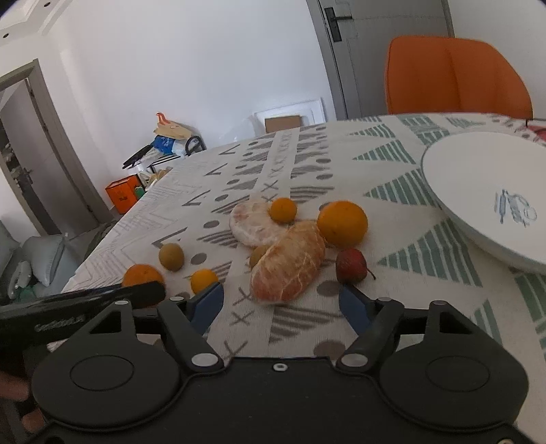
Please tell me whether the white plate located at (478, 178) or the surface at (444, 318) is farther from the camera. white plate located at (478, 178)
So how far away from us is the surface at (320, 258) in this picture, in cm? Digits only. 17.9
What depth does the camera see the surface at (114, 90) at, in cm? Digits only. 157.2
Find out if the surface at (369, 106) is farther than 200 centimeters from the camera no
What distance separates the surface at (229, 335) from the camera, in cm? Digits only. 16.1
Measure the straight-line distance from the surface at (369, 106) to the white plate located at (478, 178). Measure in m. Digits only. 1.438
